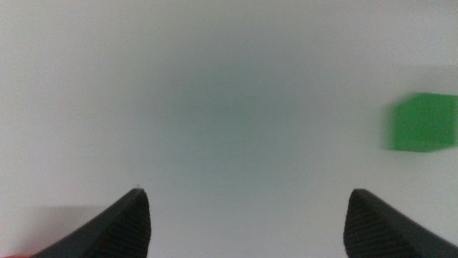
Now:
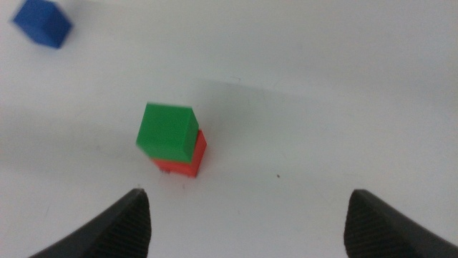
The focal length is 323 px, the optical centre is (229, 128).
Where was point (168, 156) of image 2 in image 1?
out of view
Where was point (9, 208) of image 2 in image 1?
out of view
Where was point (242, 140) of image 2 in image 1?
hidden
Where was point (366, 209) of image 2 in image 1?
on the gripper
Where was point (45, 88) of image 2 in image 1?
out of view
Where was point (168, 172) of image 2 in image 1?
out of view
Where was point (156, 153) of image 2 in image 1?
out of view
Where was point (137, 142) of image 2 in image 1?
out of view
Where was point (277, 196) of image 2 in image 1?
out of view
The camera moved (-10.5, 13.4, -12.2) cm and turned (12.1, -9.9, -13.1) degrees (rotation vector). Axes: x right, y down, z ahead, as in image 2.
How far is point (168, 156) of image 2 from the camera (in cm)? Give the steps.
In image 1: out of view, so can't triangulate
Depth ≈ 37.0 cm
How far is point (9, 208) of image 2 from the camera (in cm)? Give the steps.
In image 1: out of view, so can't triangulate
Depth ≈ 43.3 cm
